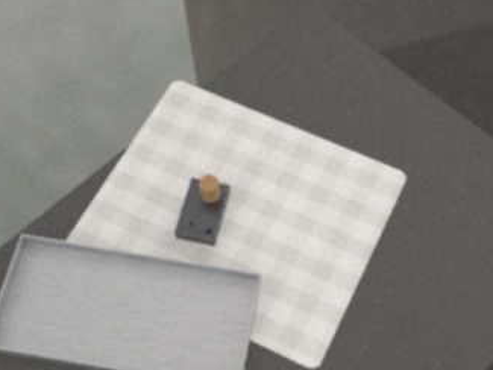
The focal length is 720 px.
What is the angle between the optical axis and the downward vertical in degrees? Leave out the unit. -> 29
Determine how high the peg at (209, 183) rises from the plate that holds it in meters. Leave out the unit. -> 0.031
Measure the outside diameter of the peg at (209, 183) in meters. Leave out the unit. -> 0.025
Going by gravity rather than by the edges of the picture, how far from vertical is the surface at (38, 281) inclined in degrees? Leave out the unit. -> 90
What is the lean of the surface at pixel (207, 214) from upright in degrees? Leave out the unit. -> 90
